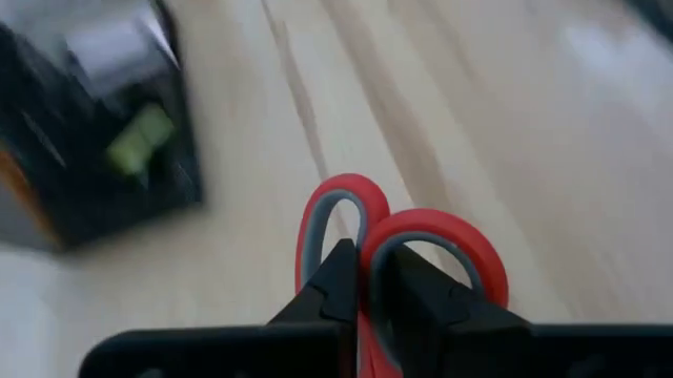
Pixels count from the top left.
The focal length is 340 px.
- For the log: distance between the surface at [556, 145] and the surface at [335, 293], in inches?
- 7.2 in.
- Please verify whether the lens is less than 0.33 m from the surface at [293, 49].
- Yes.
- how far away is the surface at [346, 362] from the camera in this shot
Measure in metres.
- 0.047 m.
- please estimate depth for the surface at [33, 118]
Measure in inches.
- 7.4 in.
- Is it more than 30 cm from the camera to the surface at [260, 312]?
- No.
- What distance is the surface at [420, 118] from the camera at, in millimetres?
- 213 mm.
